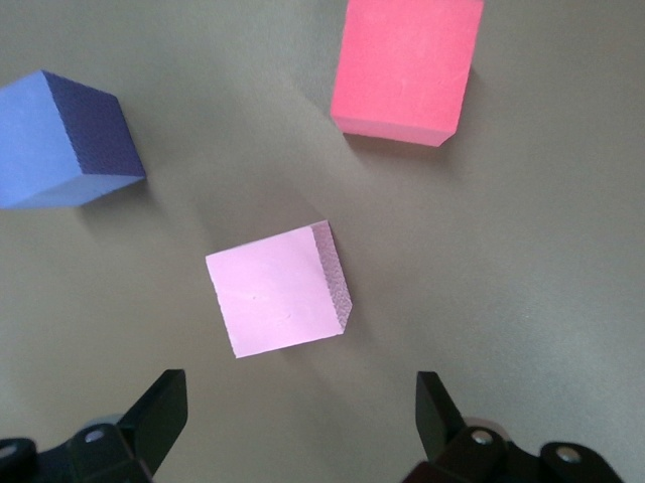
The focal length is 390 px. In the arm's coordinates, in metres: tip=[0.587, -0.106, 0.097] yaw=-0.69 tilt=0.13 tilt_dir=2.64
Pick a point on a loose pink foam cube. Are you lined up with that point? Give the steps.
Loose pink foam cube: at (279, 290)
Spot straight below the gripper: (329, 319)
Error right in the image ≈ -0.020 m
Error up in the image ≈ 0.034 m
Image right, in the arm's axes = (cos(yaw), sin(yaw)) = (cos(-0.69), sin(-0.69)) = (0.771, -0.637)
Image up, in the arm's axes = (-sin(yaw), cos(yaw)) = (0.637, 0.771)
Move = error right × image right + error up × image up = -0.020 × (0.771, -0.637) + 0.034 × (0.637, 0.771) = (0.006, 0.039) m
New position = tip + move = (0.587, -0.106) + (0.006, 0.039) = (0.593, -0.067) m
Distance to move = √(0.006² + 0.039²) = 0.039 m
Lined up (within 0.02 m)? 0.039 ≥ 0.02, so no
